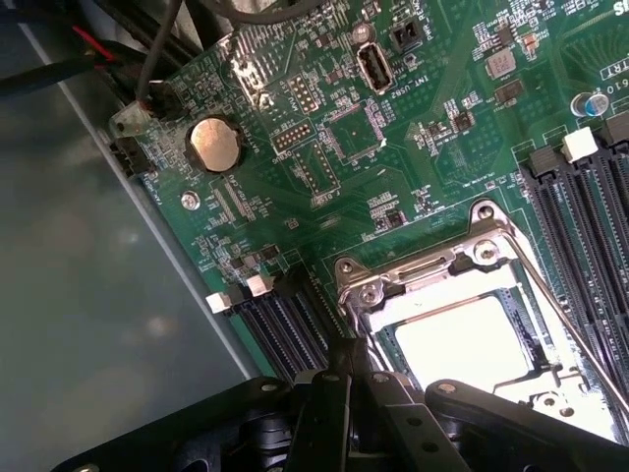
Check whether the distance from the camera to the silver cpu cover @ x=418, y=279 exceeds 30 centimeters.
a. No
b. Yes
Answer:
a
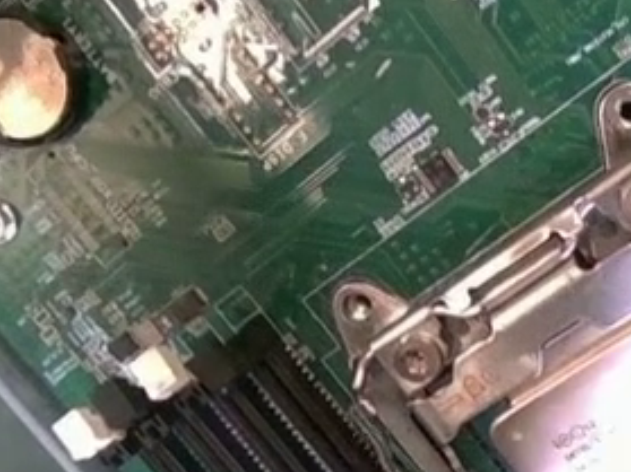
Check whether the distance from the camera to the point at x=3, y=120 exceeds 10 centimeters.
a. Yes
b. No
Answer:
a
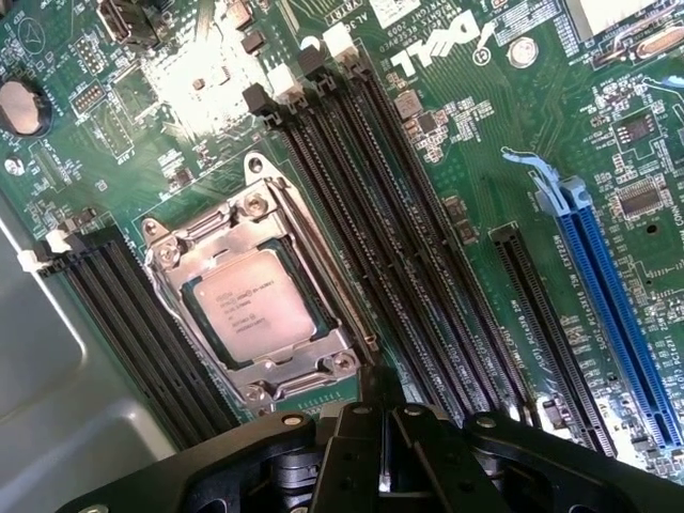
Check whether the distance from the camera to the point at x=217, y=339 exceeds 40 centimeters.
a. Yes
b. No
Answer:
b
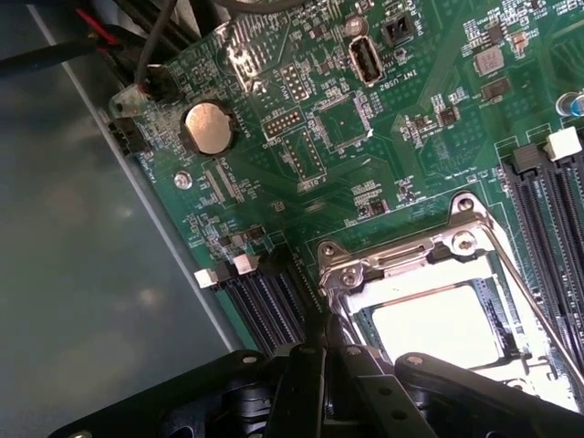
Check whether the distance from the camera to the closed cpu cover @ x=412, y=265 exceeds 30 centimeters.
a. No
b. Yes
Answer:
a
